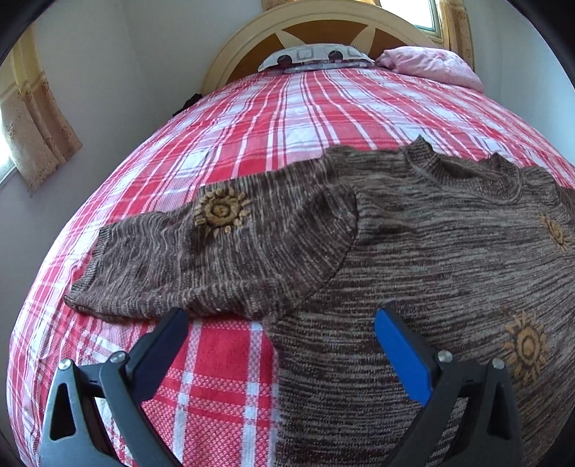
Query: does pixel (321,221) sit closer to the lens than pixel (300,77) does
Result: Yes
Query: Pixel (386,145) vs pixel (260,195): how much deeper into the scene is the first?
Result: 3.4 centimetres
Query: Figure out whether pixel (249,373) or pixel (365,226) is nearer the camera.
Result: Pixel (249,373)
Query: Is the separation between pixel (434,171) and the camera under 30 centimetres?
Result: Yes
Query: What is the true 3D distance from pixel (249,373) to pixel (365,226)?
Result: 11.4 centimetres
